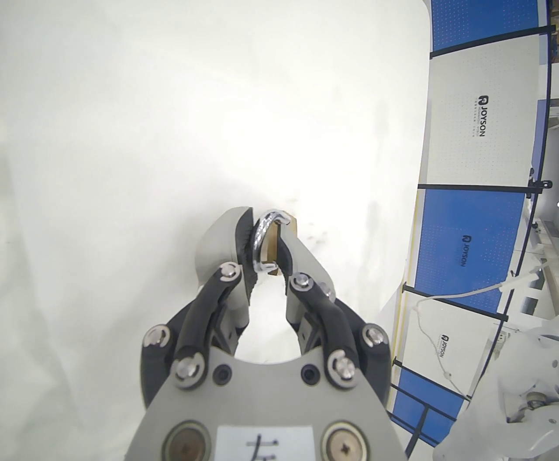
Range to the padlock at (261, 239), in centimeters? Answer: around 12.0 cm
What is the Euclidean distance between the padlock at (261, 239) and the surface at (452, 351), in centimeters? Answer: around 400.2 cm
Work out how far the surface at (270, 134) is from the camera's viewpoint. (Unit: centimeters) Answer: around 14.7 cm
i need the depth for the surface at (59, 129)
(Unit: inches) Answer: around 3.0 in
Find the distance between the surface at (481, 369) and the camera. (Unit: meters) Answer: around 2.474 m
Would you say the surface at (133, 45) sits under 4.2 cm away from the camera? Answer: no
